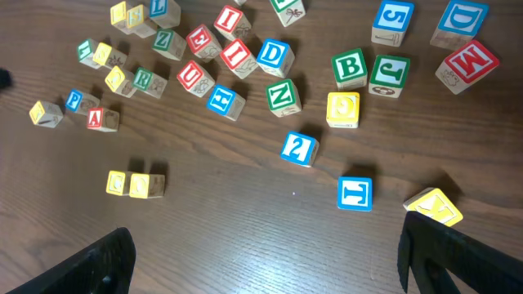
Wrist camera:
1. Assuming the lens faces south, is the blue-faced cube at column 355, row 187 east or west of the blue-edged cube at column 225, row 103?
West
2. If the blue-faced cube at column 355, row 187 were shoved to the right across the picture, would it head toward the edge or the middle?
The edge
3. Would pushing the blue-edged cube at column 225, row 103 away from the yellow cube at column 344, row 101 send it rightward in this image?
No
